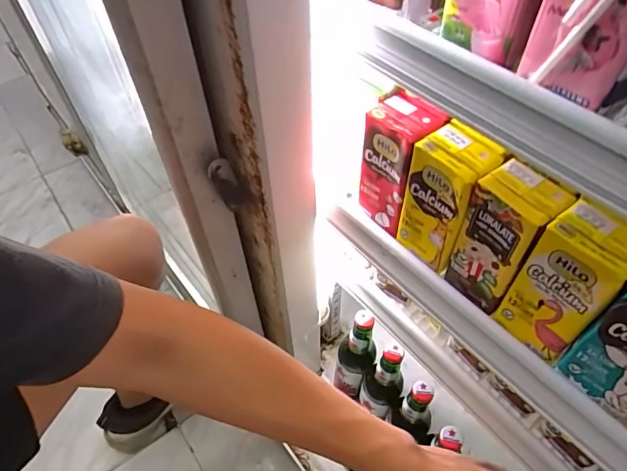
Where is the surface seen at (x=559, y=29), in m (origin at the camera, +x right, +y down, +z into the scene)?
(0.118, -0.099, 0.215)

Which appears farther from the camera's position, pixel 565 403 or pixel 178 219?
pixel 178 219

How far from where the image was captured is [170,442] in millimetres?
871

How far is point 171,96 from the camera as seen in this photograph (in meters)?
0.321

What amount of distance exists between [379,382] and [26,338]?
1.701ft

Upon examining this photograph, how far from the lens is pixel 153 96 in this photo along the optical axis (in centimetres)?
32.3

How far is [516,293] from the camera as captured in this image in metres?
0.317

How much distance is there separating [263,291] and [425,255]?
0.768ft

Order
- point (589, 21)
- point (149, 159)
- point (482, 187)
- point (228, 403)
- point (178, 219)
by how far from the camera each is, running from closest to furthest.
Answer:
1. point (589, 21)
2. point (482, 187)
3. point (228, 403)
4. point (149, 159)
5. point (178, 219)

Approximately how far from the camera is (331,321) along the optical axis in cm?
79.2

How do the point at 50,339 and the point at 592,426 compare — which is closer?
the point at 50,339

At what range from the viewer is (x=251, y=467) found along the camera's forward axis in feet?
2.734

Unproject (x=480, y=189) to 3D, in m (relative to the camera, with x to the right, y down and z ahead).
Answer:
(0.110, -0.031, 0.294)

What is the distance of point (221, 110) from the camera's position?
0.362 m

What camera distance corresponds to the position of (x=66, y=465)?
0.817m

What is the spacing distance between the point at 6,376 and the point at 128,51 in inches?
8.44

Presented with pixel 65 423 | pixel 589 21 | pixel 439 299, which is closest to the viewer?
pixel 589 21

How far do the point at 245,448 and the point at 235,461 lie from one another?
29 millimetres

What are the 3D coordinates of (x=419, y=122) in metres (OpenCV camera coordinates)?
(0.080, -0.085, 0.334)

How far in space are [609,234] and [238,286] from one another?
1.235ft

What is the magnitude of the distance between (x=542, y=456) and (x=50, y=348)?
415 millimetres

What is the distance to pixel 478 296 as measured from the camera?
13.91 inches
